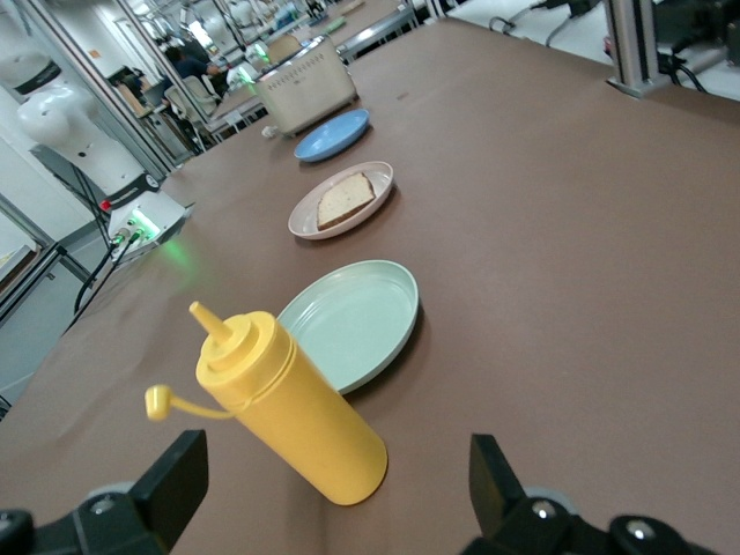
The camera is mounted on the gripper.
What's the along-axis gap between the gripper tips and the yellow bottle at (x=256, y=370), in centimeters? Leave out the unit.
10.2
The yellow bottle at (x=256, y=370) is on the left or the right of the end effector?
left
